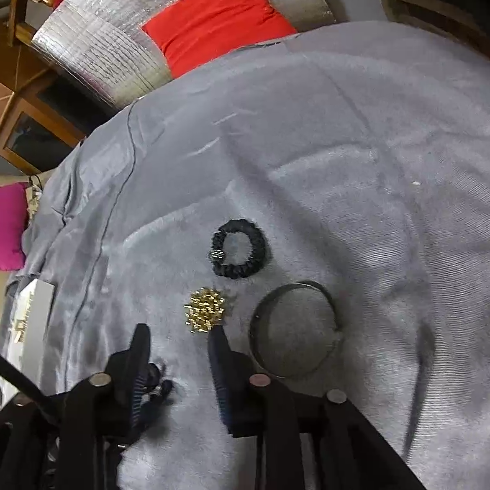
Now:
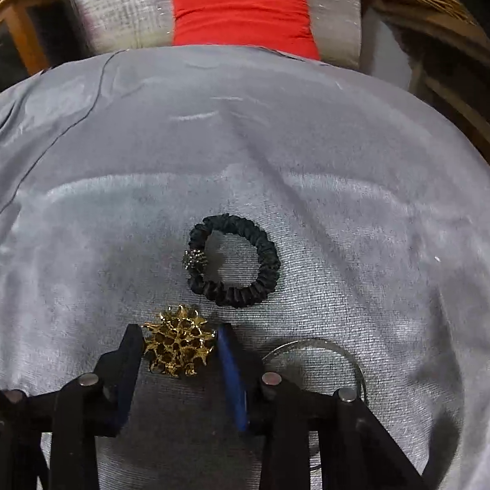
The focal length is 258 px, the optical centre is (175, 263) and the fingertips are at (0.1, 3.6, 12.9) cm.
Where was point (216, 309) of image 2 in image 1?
[232, 282]
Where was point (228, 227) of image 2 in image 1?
[233, 229]
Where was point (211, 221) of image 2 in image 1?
[222, 228]
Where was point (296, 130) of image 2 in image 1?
[273, 127]
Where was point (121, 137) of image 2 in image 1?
[160, 181]
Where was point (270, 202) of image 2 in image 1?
[258, 201]
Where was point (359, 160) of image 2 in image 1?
[324, 131]
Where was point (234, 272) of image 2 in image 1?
[241, 256]
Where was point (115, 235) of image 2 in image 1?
[171, 255]
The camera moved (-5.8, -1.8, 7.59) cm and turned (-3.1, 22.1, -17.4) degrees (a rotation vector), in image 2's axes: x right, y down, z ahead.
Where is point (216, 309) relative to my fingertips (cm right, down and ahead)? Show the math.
In image 1: (232, 282)
Lens distortion: small
Without the rotation = (232, 282) rotated by (3.1, -22.1, 17.4) degrees = (127, 269)
Disparity in x = 127 - 216 = -89 px
Pixels from centre = 127 - 175 = -48 px
Depth = (focal length * move right - pixels from centre * move ahead) / disparity = (258 * (-5.8) - (-48) * 7.59) / (-89) = (-1496.4 - (-364.32)) / (-89) = -1132.08 / (-89) = 12.7 cm
Right of the camera = (x - centre x) * depth / focal length = (216 - 175) * 12.7 / 258 = 2.0 cm
Down from the camera = (y - centre y) * depth / focal length = (309 - 263) * 12.7 / 258 = 2.3 cm
From the fingertips = (right, down, depth) - fingertips = (2.0, 2.3, 12.7) - (0.1, 3.6, 12.9) = (1.9, -1.3, -0.2) cm
Is that point where the fingertips would close? maybe
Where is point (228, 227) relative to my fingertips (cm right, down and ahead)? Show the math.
In image 1: (233, 229)
Lens distortion: small
Without the rotation = (233, 229) rotated by (3.1, -22.1, 17.4) degrees = (143, 219)
Disparity in x = 143 - 228 = -85 px
Pixels from centre = 143 - 175 = -32 px
Depth = (focal length * move right - pixels from centre * move ahead) / disparity = (258 * (-5.8) - (-32) * 7.59) / (-85) = (-1496.4 - (-242.88)) / (-85) = -1253.52 / (-85) = 14.7 cm
Right of the camera = (x - centre x) * depth / focal length = (228 - 175) * 14.7 / 258 = 3.0 cm
Down from the camera = (y - centre y) * depth / focal length = (227 - 263) * 14.7 / 258 = -2.1 cm
From the fingertips = (right, down, depth) - fingertips = (3.0, -2.1, 14.7) - (0.1, 3.6, 12.9) = (2.9, -5.7, 1.8) cm
Is that point where the fingertips would close? no
